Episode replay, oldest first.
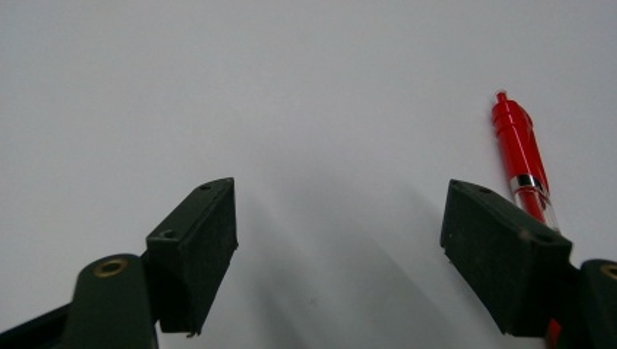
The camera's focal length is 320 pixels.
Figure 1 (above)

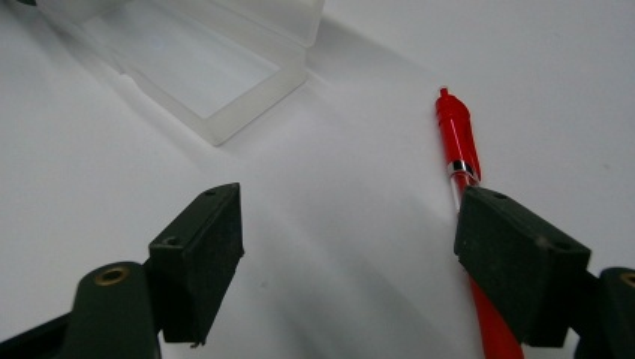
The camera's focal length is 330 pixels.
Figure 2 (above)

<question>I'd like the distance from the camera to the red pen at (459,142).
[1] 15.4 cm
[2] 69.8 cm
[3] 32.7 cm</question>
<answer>1</answer>
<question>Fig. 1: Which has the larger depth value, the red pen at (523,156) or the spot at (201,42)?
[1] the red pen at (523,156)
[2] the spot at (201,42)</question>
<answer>2</answer>
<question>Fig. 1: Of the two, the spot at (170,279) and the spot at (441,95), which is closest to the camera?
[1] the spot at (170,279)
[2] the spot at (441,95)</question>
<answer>1</answer>
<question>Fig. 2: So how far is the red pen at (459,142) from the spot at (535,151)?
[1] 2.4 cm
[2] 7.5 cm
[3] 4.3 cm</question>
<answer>3</answer>
